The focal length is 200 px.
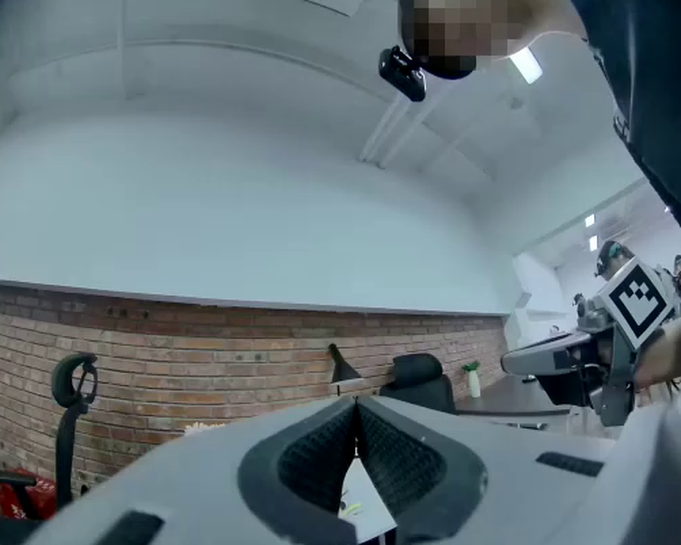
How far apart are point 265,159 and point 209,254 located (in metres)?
0.772

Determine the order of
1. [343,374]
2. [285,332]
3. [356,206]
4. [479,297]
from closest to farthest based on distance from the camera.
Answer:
[343,374] < [285,332] < [356,206] < [479,297]

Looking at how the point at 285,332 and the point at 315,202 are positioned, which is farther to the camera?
the point at 315,202

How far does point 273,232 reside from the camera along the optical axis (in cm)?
103.7

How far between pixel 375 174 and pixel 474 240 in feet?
4.476

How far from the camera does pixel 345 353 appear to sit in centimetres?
105.0

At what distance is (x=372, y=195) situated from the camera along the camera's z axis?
1.547 m

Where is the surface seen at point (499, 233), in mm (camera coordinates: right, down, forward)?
(1951, -530, 2135)

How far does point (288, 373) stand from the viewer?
88.8 centimetres

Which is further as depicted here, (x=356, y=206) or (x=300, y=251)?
(x=356, y=206)

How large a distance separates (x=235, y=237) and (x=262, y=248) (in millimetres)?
142

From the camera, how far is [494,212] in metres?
2.220

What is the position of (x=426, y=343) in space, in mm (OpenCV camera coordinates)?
(612, 499, 1319)

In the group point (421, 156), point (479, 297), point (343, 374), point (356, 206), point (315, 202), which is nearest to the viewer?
point (343, 374)

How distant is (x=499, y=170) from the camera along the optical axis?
2158mm

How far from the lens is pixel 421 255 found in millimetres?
1488

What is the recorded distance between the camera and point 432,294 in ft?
4.437

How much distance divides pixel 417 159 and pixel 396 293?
5.552 ft

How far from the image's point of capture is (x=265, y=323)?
954mm

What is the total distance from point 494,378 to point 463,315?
77.4 centimetres

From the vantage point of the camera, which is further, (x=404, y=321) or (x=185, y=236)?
(x=404, y=321)

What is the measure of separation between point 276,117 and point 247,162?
711 millimetres

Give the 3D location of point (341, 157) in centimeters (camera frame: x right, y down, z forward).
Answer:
(-0.2, -94.8, 160.7)
